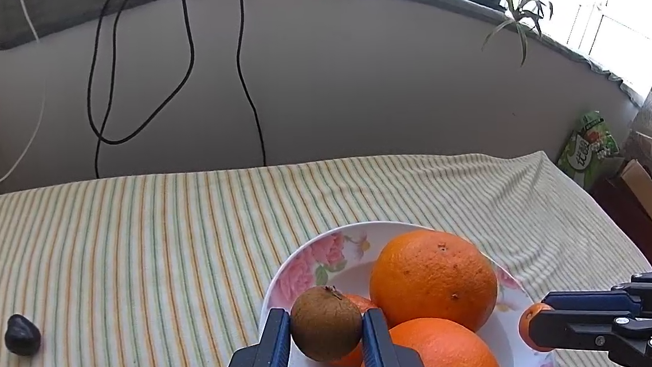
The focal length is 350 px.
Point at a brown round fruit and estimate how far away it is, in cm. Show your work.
Position in the image: (325, 317)
Edge pixels: (326, 287), (326, 361)
Span in the image = 361 - 287 = 74 px
Physical span: about 2.6 cm
Depth = focal length * physical span / span in the image = 350 * 2.6 / 74 = 12.3 cm
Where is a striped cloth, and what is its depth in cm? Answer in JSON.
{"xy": [140, 276], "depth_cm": 20.9}
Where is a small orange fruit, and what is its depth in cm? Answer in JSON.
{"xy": [426, 273], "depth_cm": 17.6}
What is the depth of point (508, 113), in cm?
60.4
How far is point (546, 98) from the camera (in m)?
0.61
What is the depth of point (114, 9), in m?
0.28
